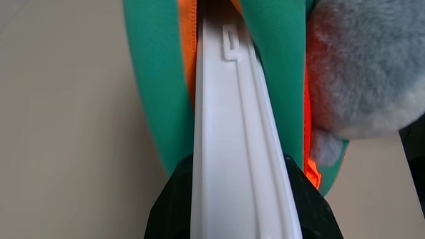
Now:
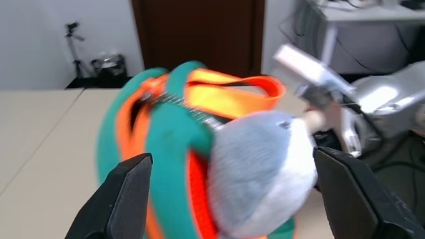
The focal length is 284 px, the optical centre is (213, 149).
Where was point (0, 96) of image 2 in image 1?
out of view
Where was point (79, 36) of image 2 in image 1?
out of view
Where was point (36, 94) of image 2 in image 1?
out of view
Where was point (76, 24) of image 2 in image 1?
out of view
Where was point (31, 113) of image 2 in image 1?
out of view
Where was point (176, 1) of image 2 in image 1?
out of view
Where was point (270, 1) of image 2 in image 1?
out of view
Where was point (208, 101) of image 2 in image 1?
out of view
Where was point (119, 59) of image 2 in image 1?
out of view
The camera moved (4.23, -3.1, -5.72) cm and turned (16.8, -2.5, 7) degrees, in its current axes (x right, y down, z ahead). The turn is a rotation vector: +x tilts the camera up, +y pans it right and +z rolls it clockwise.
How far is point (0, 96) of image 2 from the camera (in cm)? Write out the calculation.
Match in image 1: out of view, so can't triangulate
Estimated depth ~ 72.1 cm
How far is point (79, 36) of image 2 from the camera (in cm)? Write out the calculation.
Match in image 1: out of view, so can't triangulate
Estimated depth ~ 210.2 cm
